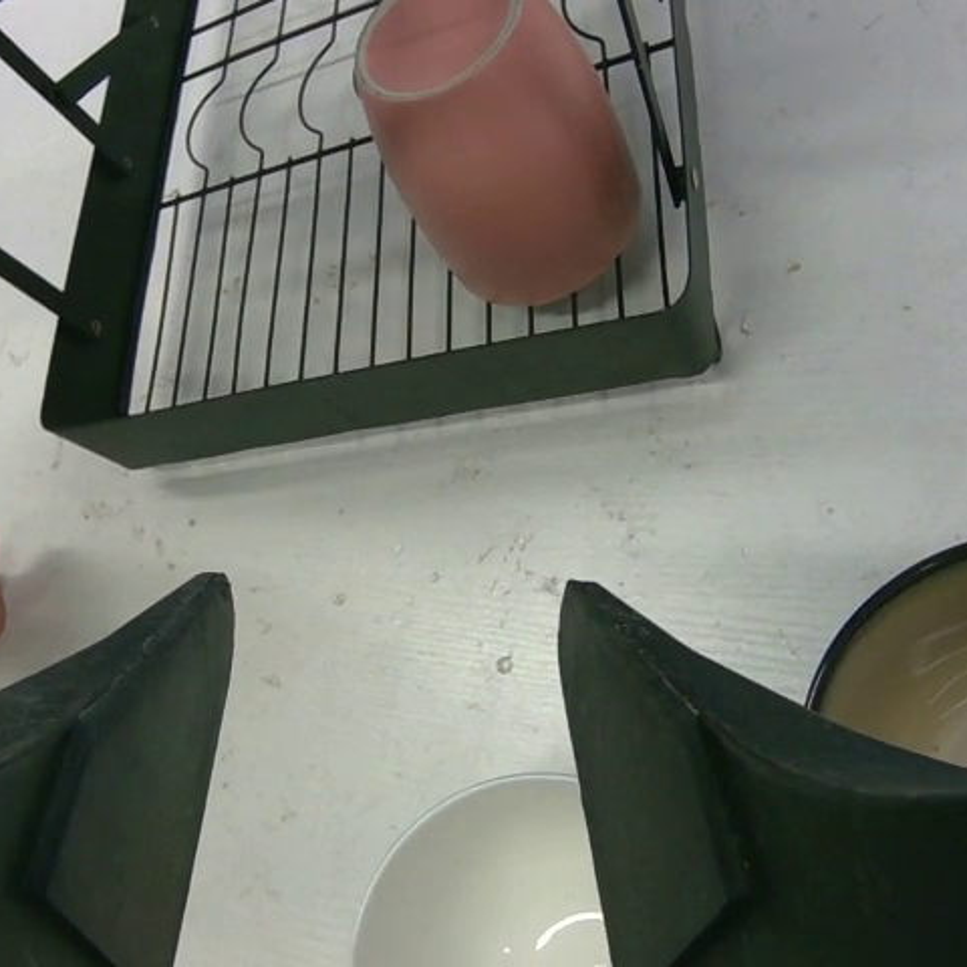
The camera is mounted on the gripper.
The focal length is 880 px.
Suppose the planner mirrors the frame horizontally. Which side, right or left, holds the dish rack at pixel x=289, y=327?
right
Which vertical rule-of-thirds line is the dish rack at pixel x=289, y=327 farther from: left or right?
right
